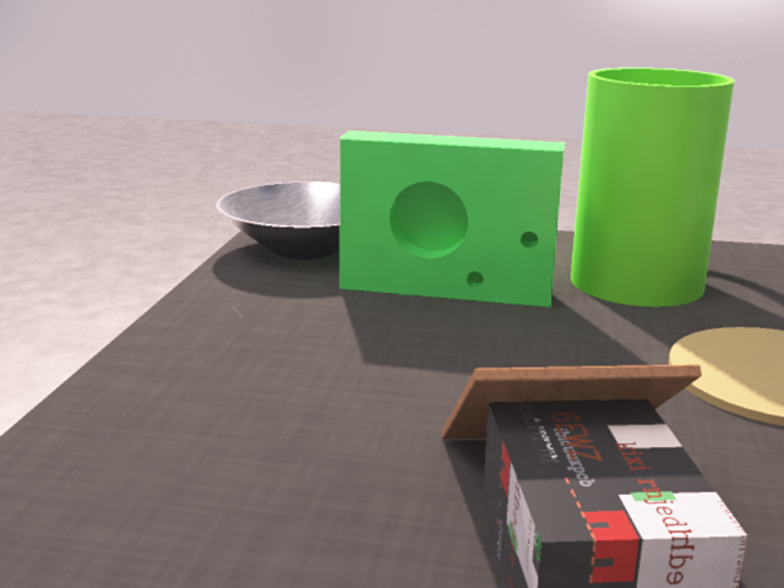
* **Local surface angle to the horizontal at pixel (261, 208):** 42°
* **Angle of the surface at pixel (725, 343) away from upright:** 90°
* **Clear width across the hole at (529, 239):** 0.009 m
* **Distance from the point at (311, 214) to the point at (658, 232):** 0.225 m
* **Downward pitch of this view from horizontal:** 21°
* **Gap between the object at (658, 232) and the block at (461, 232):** 0.018 m
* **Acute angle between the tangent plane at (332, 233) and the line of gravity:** 44°
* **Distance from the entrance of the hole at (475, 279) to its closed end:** 0.008 m
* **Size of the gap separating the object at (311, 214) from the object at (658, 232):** 0.109 m
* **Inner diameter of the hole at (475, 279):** 0.009 m
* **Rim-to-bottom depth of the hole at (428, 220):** 0.013 m
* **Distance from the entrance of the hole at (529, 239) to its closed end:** 0.011 m
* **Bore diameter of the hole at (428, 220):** 0.041 m
